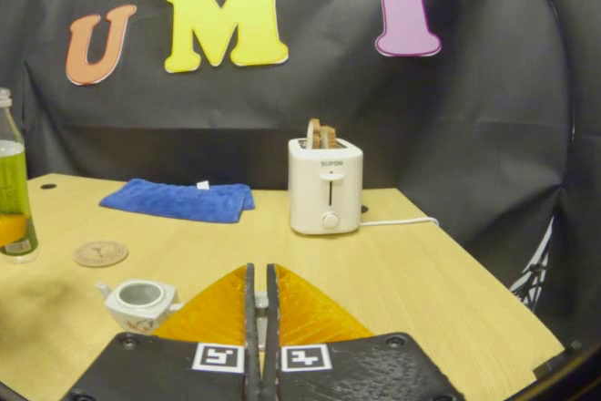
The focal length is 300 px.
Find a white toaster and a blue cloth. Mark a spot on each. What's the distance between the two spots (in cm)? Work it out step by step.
White toaster: at (323, 169), depth ≈ 48.4 cm
Blue cloth: at (214, 205), depth ≈ 65.5 cm
Offset in the image plane ≈ 22.7 cm
Depth offset = 65.5 - 48.4 = 17.1 cm
Total distance = sqrt(offset in the image plane^2 + depth offset^2) = sqrt(22.7^2 + 17.1^2) = 28.4 cm
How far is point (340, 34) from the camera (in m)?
0.651
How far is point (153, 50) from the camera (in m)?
0.845
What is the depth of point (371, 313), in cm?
27.6
